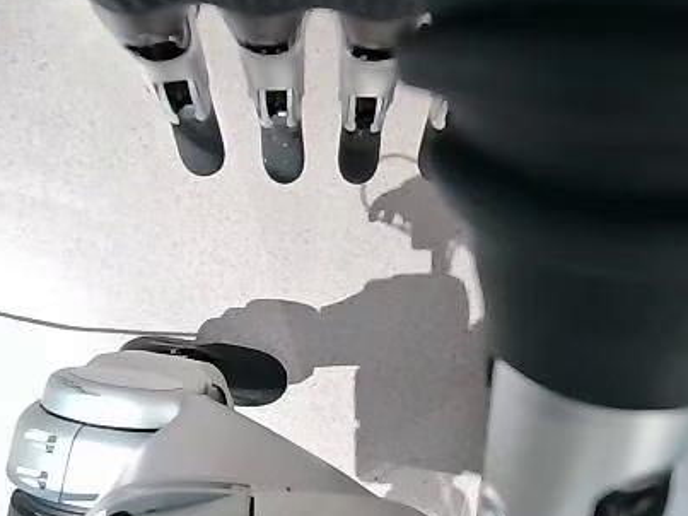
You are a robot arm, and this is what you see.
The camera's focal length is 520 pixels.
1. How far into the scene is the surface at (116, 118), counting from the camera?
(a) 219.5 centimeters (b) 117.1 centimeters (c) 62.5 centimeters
c
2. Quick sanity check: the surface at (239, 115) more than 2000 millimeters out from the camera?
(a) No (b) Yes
a
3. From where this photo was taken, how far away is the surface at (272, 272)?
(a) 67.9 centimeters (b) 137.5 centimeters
a
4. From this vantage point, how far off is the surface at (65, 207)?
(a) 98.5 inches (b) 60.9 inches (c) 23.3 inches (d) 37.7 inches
c
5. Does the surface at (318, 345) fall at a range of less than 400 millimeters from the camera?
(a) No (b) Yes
a
